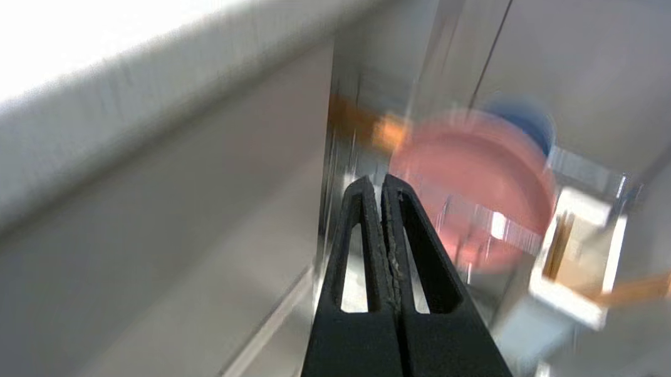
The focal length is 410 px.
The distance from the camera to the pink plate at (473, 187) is 51.9 centimetres.
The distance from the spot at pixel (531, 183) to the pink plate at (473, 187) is 6.9 centimetres.
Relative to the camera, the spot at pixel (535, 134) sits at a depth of 54.4 centimetres.
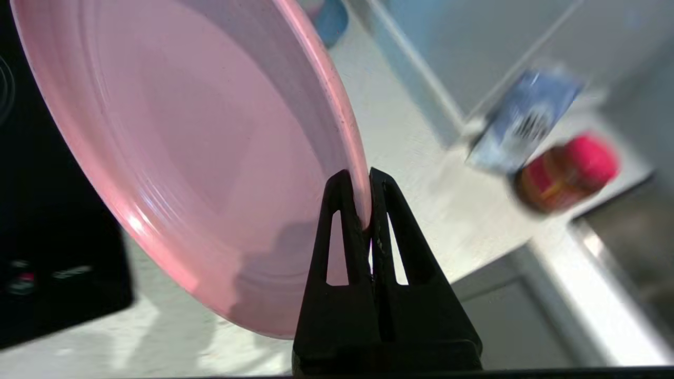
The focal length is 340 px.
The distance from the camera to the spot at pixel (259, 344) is 30.6 centimetres.
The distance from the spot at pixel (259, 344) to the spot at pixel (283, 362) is 2.7 centimetres.
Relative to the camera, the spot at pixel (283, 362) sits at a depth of 30.5 centimetres.
